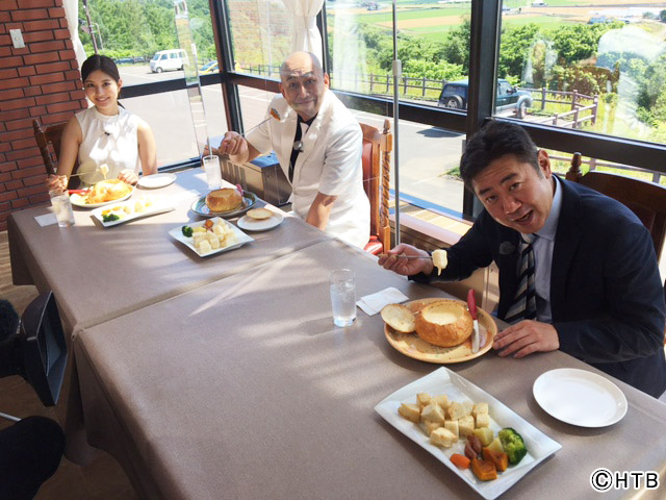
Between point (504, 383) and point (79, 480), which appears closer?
point (504, 383)

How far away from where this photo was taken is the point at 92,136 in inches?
104

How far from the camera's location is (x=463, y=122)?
8.98 ft

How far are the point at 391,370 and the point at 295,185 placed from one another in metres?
1.43

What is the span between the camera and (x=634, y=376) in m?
1.32

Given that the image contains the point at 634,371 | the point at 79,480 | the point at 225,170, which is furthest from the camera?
the point at 225,170

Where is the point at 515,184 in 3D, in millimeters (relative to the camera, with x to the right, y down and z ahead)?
(438, -156, 1207)

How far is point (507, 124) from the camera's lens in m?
1.25

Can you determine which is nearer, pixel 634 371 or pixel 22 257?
pixel 634 371

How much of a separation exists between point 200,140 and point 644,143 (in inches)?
101

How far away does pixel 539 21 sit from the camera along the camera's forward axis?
93.4 inches

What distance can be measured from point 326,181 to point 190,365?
1.17 m

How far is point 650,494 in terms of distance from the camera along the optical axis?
0.82 meters

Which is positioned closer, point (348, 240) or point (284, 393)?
point (284, 393)

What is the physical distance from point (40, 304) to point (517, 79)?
2.31 m

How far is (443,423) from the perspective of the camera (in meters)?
0.92

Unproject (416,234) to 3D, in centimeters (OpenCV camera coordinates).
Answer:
(39, -7, 235)

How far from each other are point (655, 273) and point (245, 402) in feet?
3.24

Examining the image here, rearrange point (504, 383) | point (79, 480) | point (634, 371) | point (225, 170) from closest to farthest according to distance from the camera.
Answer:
point (504, 383)
point (634, 371)
point (79, 480)
point (225, 170)

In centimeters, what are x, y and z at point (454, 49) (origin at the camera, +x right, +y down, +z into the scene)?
(65, -108, 272)

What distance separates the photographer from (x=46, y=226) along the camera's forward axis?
6.73 feet

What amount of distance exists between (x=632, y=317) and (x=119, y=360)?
47.7 inches

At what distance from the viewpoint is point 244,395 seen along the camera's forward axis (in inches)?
42.1
